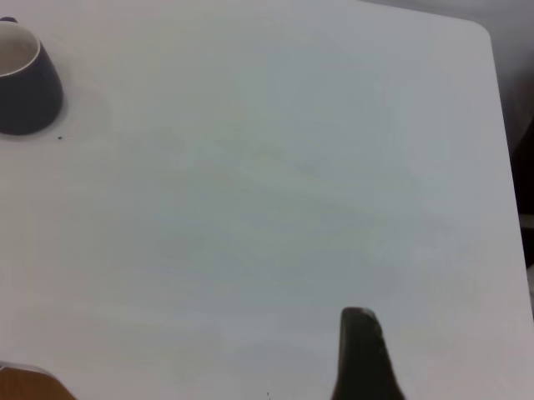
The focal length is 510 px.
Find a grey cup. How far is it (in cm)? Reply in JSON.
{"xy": [25, 79], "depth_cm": 48.4}
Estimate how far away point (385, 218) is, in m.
0.540
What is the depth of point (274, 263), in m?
0.502
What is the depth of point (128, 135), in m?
0.557
